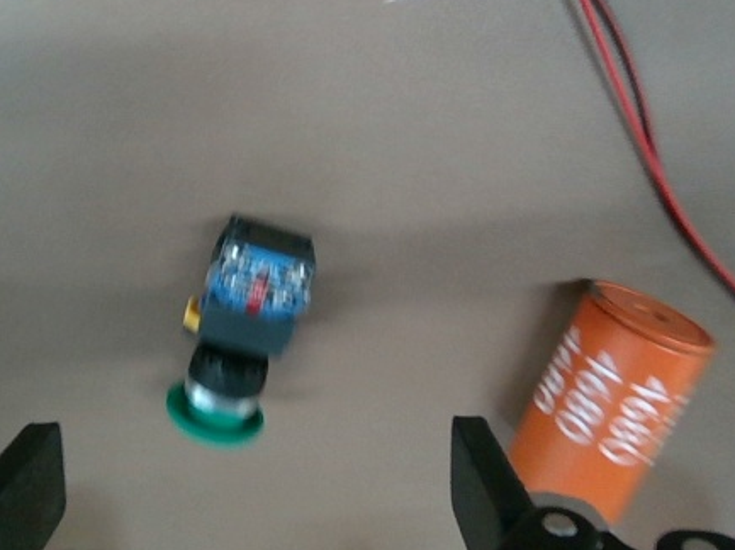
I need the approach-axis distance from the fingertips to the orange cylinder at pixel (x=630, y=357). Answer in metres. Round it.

0.06m.

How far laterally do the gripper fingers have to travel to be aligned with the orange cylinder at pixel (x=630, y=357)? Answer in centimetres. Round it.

Right by 12cm.

